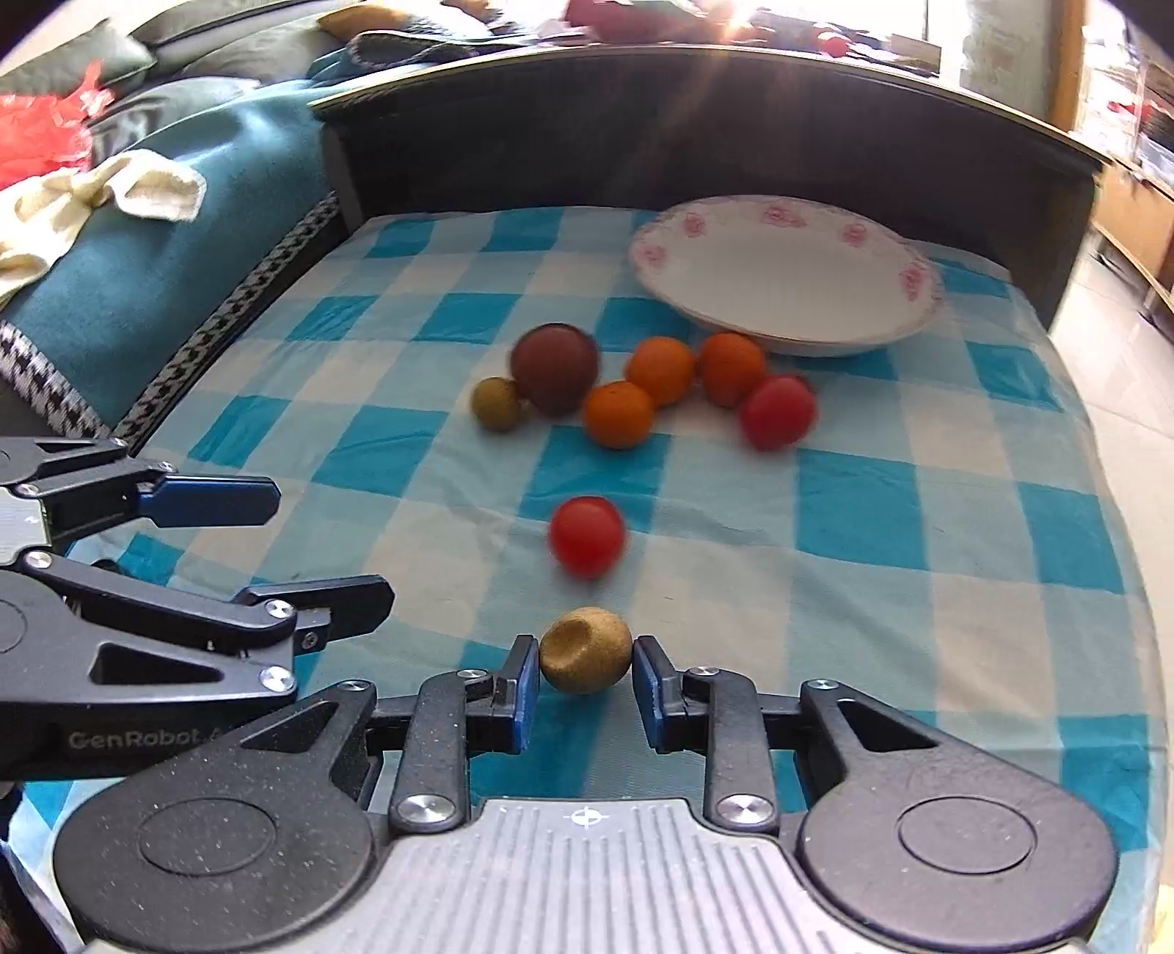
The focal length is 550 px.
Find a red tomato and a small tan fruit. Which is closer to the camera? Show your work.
Red tomato: pixel (586, 536), depth: about 18.1 cm
Small tan fruit: pixel (584, 659), depth: about 12.8 cm
Compare the depths: 12.8 < 18.1
Closer: small tan fruit
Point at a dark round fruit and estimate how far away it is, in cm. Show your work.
Position in the image: (555, 369)
Opposite edges: (530, 403), (577, 328)
Span in pixels = sqrt((577 - 530)^2 + (403 - 328)^2) = 89 px
True span: about 3.9 cm
Depth = focal length * true span / span in pixels = 550 * 3.9 / 89 = 24.1 cm
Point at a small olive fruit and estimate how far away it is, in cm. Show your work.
Position in the image: (496, 402)
Opposite edges: (484, 378), (508, 432)
Span in pixels = sqrt((508 - 484)^2 + (432 - 378)^2) = 59 px
True span: about 2.7 cm
Depth = focal length * true span / span in pixels = 550 * 2.7 / 59 = 25.2 cm
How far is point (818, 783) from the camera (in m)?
0.071
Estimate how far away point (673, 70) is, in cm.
25.7
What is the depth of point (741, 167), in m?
0.307
